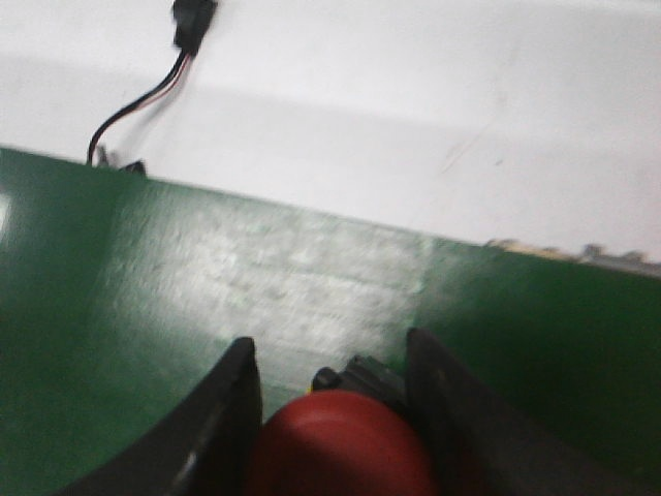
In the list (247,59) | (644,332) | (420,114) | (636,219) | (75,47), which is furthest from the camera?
(75,47)

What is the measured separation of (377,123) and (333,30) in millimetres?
66

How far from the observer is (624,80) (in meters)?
0.27

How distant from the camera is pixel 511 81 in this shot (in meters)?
0.28

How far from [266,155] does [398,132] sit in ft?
0.25

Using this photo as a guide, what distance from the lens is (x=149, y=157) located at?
308mm

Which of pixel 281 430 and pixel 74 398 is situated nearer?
pixel 281 430

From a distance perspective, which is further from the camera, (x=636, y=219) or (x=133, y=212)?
(x=636, y=219)

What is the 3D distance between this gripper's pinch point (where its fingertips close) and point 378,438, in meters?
0.03

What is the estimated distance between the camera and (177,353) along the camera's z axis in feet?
0.69

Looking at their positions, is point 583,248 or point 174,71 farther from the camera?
point 174,71

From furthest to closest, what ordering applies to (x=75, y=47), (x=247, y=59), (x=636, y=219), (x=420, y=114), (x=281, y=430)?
(x=75, y=47) → (x=247, y=59) → (x=420, y=114) → (x=636, y=219) → (x=281, y=430)

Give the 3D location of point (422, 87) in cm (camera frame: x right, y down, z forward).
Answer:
(5.4, -8.4, 28.9)

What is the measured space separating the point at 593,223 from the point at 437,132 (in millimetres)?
92

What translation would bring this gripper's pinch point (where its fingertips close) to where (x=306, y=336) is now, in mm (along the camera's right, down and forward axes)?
(-11, 8, 87)

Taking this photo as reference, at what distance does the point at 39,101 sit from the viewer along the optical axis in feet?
1.08

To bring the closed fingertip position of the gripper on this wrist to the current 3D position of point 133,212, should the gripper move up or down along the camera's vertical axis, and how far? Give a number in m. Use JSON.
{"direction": "up", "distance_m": 0.042}

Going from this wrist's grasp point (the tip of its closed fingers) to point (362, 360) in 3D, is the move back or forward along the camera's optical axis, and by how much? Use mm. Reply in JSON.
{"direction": "forward", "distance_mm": 74}

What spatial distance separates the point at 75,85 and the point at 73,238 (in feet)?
0.48

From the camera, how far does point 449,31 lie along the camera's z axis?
0.959ft

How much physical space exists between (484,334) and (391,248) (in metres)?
0.05

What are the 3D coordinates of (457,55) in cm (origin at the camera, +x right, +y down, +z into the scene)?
(7.3, -10.2, 28.9)

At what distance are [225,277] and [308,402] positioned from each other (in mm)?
123

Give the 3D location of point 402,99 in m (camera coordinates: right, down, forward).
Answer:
(0.043, -0.077, 0.289)

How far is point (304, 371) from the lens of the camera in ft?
0.66

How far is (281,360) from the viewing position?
8.02 inches

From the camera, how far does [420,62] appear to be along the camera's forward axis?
0.29m
